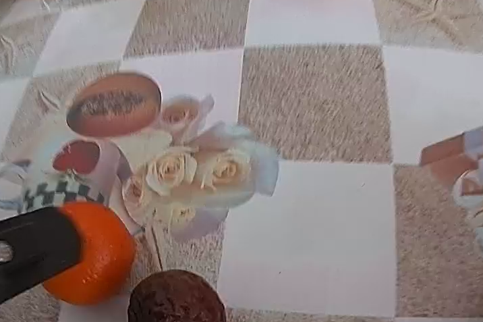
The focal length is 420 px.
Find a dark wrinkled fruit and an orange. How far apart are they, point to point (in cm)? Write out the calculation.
Dark wrinkled fruit: pixel (177, 320), depth ≈ 12.0 cm
Orange: pixel (102, 272), depth ≈ 14.0 cm
Gap in the image plane ≈ 3.0 cm
Depth gap = 14.0 - 12.0 = 2.0 cm
Total distance = √(gap in the image plane² + depth gap²) = √(3.0² + 2.0²) = 3.6 cm
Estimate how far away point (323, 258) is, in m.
0.147
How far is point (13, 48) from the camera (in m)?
0.244
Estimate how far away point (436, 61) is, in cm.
16.3
